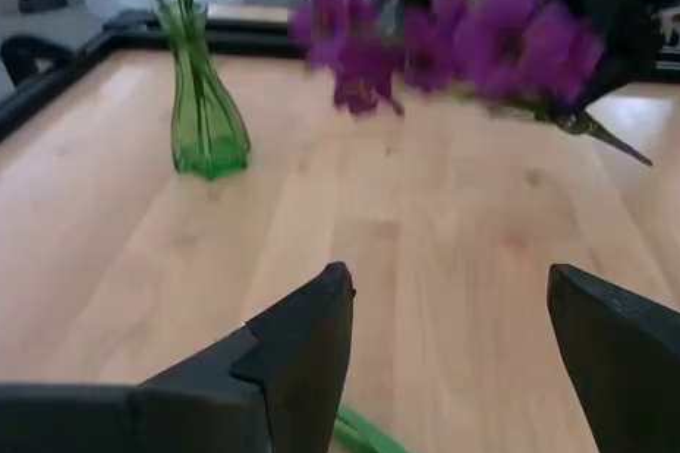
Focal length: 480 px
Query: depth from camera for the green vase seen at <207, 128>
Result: Approx. 0.374 m
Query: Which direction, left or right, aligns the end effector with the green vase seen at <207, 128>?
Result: Left
